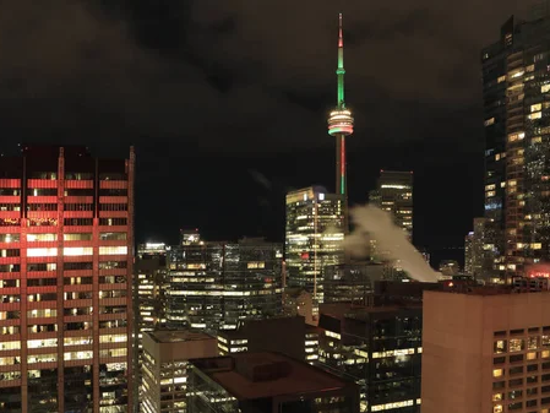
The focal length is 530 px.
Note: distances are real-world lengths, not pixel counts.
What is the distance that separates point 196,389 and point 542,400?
4583 cm

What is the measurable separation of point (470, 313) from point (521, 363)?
295 inches

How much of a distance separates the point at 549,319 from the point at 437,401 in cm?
1334

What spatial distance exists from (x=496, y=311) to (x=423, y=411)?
13180 millimetres

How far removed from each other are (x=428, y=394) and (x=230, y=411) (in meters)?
25.1

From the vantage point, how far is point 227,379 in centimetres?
7279

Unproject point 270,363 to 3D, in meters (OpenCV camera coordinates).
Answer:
(-0.70, 21.31, 72.73)

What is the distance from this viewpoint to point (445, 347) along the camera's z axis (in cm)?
5235

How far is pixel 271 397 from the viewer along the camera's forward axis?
211 feet

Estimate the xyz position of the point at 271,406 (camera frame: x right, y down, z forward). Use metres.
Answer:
(-0.47, 23.87, 63.95)

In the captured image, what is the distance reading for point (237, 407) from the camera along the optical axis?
6512 centimetres

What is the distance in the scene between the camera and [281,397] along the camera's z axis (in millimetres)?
64473

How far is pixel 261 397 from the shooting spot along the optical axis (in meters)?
64.9

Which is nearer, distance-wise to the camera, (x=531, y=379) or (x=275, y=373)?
(x=531, y=379)

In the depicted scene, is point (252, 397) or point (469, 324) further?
point (252, 397)

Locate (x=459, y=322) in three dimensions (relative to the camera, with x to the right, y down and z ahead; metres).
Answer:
(17.32, 10.90, 50.92)

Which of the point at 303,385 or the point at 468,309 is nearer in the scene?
the point at 468,309

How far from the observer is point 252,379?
70.8m

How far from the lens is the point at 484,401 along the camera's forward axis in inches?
1972

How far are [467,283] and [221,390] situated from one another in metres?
33.7

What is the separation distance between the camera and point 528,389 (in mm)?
52155
